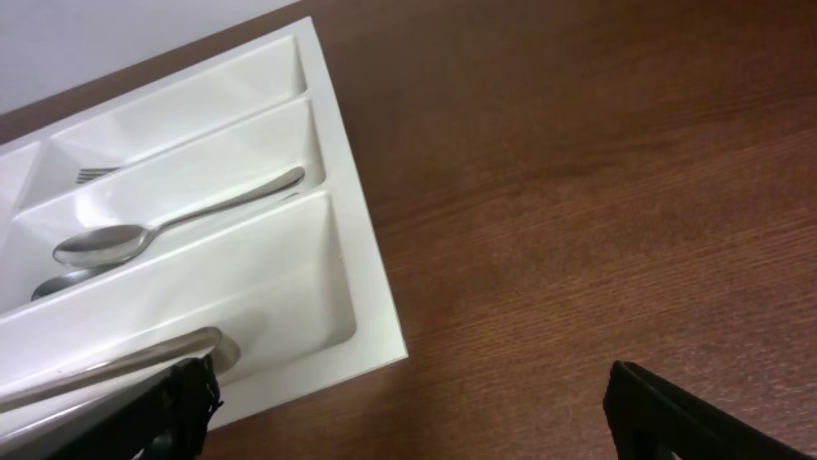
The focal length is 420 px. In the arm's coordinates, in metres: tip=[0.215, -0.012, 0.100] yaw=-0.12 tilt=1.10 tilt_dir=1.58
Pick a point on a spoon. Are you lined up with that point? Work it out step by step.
Spoon: pixel (109, 244)
Spot straight below the gripper: (468, 458)
Gap right in the picture ≈ -0.255 m
Gap up in the picture ≈ 0.145 m
Picture right, in the arm's axes = (cos(yaw), sin(yaw)) = (cos(-0.12), sin(-0.12)) = (0.993, -0.120)
Picture up, in the arm's axes = (-sin(yaw), cos(yaw)) = (0.120, 0.993)
Move = gap right · picture right + gap up · picture up = -0.255 · (0.993, -0.120) + 0.145 · (0.120, 0.993) = (-0.236, 0.175) m
Goal = tip + move = (0.215, -0.012) + (-0.236, 0.175) = (-0.021, 0.163) m
Length of the move = √((-0.236)² + 0.175²) = 0.294 m
Lined up (within 0.02 m)? 0.294 ≥ 0.02, so no
